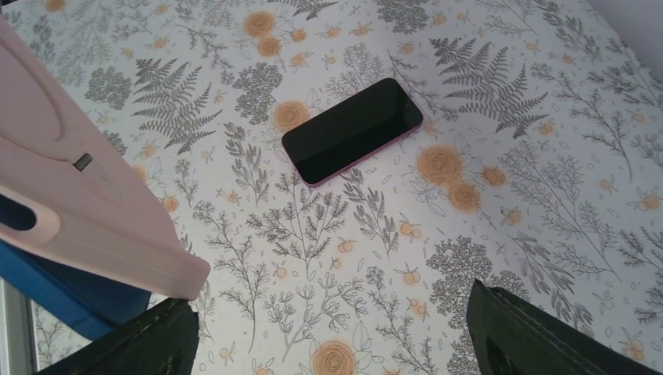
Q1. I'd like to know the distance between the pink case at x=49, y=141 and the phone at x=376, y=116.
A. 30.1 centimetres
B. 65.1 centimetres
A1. A

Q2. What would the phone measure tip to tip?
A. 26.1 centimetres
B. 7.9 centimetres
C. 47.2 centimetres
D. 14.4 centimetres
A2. D

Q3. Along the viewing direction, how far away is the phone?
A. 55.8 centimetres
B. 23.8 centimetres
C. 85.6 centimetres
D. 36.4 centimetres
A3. D

